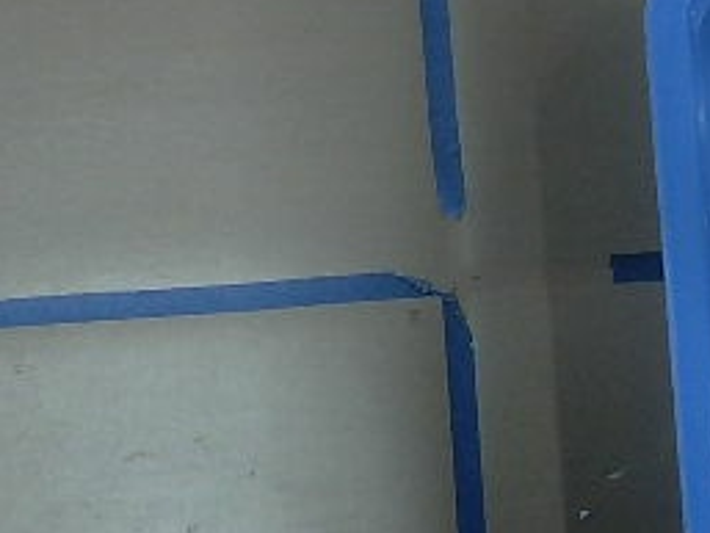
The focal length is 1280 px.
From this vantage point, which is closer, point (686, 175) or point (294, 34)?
point (686, 175)

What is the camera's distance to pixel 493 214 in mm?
461

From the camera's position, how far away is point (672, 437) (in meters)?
0.465

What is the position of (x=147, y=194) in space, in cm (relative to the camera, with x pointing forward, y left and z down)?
(46.3, 7.5, -2.6)

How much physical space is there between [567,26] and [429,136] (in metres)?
0.063

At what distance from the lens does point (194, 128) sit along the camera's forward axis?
0.461 meters

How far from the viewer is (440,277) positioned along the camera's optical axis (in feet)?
1.520

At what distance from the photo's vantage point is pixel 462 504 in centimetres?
46.9

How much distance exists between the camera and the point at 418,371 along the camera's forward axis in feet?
1.528

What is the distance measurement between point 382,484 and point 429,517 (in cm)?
2.1

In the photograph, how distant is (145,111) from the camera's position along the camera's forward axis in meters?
0.461

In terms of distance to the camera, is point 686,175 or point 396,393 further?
point 396,393

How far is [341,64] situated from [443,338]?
10.5cm

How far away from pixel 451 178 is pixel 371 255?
4.0 cm

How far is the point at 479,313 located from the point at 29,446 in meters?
0.170

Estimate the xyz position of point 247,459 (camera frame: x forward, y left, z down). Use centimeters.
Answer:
(46.9, 3.9, 7.0)

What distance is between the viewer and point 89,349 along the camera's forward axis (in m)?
0.467

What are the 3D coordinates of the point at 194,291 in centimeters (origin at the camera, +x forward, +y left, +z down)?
(46.5, 5.8, 0.9)

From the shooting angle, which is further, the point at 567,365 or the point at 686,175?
the point at 567,365

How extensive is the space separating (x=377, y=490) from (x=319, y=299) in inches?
2.84

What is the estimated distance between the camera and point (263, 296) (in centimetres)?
46.4
